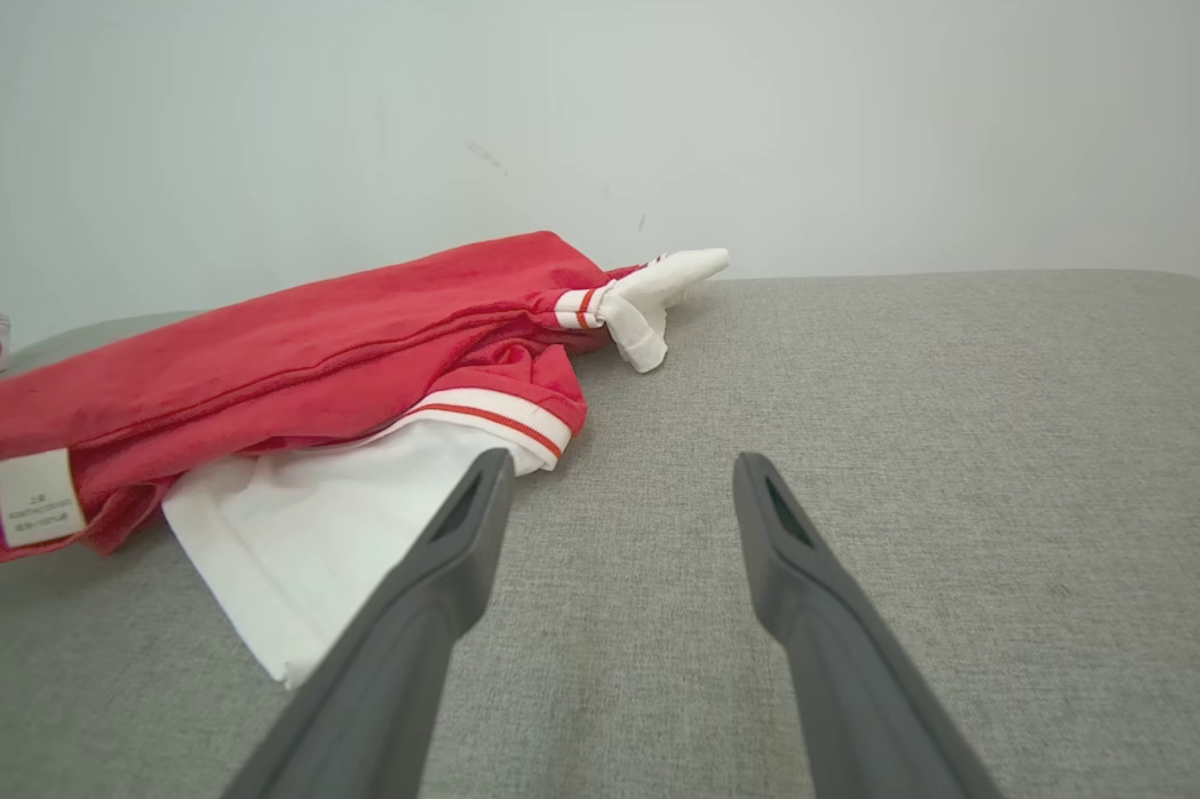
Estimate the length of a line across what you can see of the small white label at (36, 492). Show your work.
Physical size ≈ 3.0 cm
Endpoints: (28, 456), (47, 540)
Size in the image = √((47 − 28)² + (540 − 456)²) = 86 px
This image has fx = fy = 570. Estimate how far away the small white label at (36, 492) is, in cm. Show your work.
Distance from the camera = focal length × physical size ÷ size in the image = 570 × 3.0 ÷ 86 = 19.9 cm
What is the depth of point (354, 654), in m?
0.065
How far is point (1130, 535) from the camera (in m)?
0.181
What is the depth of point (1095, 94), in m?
0.482
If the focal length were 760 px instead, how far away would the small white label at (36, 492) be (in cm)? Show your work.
Distance from the camera = focal length × physical size ÷ size in the image = 760 × 3.0 ÷ 86 = 26.5 cm
